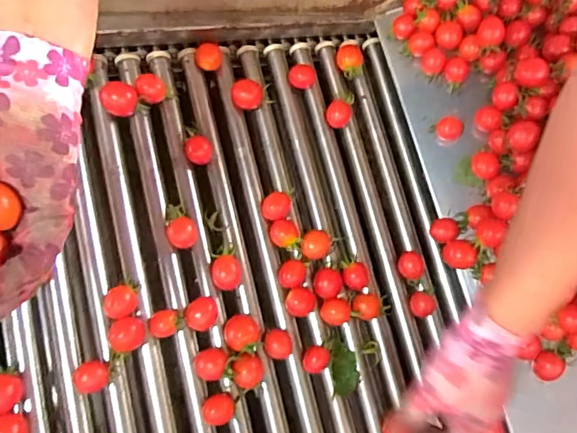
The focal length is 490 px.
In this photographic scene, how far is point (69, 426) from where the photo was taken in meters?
0.405

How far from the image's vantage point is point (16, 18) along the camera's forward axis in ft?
0.913

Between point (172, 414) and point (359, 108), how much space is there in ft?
1.219

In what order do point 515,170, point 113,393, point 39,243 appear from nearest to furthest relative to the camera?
1. point 39,243
2. point 113,393
3. point 515,170

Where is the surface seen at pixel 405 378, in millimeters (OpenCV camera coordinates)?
(118, 163, 490)

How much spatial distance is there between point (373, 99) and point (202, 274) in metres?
0.281

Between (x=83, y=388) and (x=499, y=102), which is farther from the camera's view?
(x=499, y=102)

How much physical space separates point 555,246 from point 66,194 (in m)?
0.300

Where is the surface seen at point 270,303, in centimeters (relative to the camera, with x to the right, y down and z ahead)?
(-1.7, 8.4, 47.8)

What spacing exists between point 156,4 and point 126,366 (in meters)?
0.322

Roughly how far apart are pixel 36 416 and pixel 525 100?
51.1 cm

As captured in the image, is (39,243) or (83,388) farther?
(83,388)

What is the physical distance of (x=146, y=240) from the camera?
1.507ft

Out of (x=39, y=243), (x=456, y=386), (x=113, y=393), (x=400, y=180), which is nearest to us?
(x=39, y=243)

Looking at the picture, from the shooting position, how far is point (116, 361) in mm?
420

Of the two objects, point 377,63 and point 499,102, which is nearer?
point 499,102

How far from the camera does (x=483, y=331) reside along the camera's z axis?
35.8cm

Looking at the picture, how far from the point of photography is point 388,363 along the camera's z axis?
491 millimetres

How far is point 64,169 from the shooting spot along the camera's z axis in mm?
283

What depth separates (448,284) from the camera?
1.722 feet

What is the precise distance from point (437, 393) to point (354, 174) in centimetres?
24.8

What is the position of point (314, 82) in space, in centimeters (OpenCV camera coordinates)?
(2.9, -14.7, 53.9)

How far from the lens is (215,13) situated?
0.491 meters
